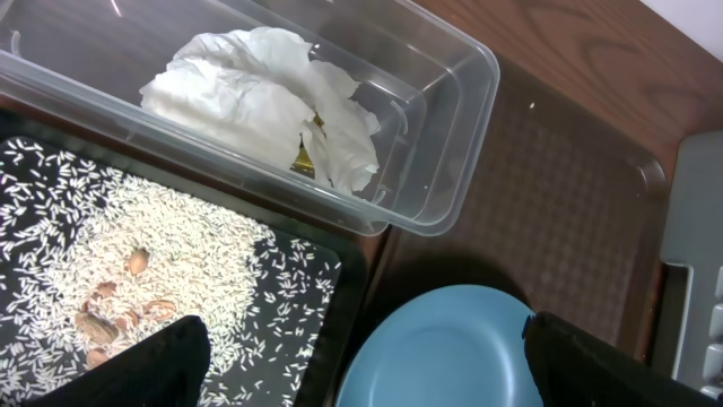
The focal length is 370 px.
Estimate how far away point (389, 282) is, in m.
0.313
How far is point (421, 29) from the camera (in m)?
0.240
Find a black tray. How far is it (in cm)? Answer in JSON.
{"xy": [16, 126], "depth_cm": 23.9}
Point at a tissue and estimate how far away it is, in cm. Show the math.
Location: (242, 88)
Endpoints: (178, 51), (370, 141)
Size in pixels = √((370 − 178)² + (141 − 51)²) = 212 px
Physical size ≈ 13.7 cm
Distance from the camera = focal length × physical size / size in pixels = 370 × 13.7 / 212 = 23.9 cm
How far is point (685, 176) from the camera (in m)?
0.425
